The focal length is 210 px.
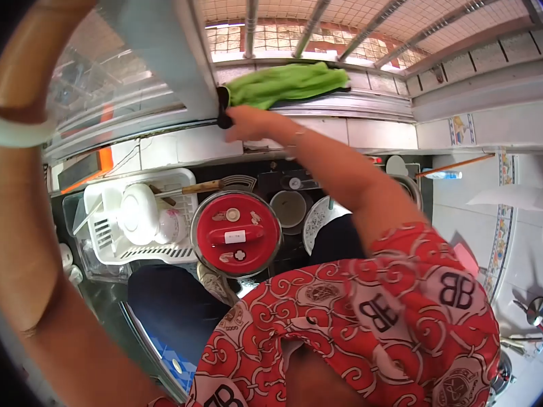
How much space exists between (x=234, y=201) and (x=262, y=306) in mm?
207

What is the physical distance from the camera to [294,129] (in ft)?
0.98

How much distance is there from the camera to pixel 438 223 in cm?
77.2

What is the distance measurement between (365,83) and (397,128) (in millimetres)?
153

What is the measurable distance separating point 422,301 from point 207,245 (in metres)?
0.37

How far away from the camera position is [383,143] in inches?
18.44

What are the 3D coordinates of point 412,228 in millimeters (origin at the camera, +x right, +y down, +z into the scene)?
(156, 29, 192)

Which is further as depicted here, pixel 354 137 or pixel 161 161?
pixel 354 137

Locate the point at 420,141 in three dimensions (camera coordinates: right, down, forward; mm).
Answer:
(424, -177, 464)

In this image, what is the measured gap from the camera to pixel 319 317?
0.711ft

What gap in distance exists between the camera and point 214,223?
400mm

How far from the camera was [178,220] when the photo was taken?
1.973ft

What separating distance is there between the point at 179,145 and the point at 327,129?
331mm

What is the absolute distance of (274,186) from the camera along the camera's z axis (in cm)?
71.1

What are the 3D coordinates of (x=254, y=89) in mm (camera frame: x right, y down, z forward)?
(-39, -238, 388)

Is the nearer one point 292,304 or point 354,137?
point 292,304

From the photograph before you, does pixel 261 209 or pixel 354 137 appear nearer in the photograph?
pixel 261 209

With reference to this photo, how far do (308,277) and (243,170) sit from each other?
120.6 cm

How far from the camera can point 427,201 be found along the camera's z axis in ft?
2.57

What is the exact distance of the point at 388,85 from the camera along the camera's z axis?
45.5 cm

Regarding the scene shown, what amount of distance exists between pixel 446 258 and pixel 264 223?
0.32m
